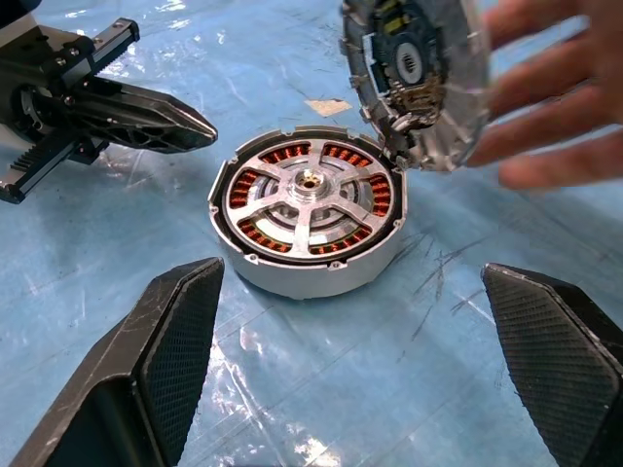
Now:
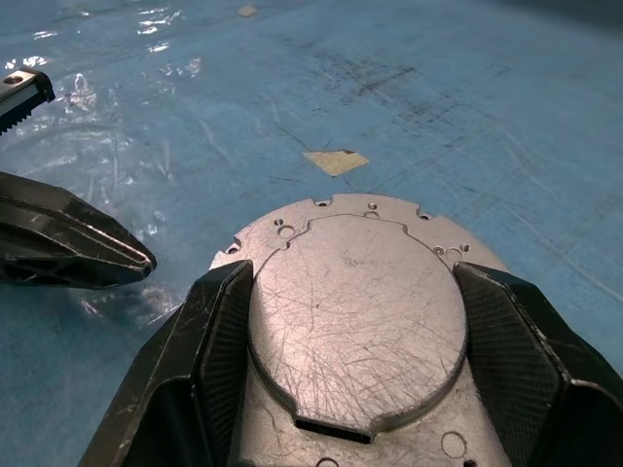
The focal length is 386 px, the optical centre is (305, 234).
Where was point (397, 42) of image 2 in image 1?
hidden
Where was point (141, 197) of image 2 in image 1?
hidden
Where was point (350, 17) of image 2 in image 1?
out of view
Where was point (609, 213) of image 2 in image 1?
hidden
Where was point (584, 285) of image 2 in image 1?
[492, 186]
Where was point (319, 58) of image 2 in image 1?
[322, 30]
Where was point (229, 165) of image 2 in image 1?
[248, 109]
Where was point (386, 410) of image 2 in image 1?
[328, 204]
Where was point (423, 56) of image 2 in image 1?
hidden
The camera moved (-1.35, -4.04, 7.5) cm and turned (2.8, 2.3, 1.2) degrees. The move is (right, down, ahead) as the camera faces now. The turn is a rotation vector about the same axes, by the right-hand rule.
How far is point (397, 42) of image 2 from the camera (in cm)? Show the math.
Same point in image 1: hidden, so can't triangulate
Estimated depth ~ 32.0 cm
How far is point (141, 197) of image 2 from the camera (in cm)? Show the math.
Same point in image 1: hidden, so can't triangulate
Estimated depth ~ 19.9 cm
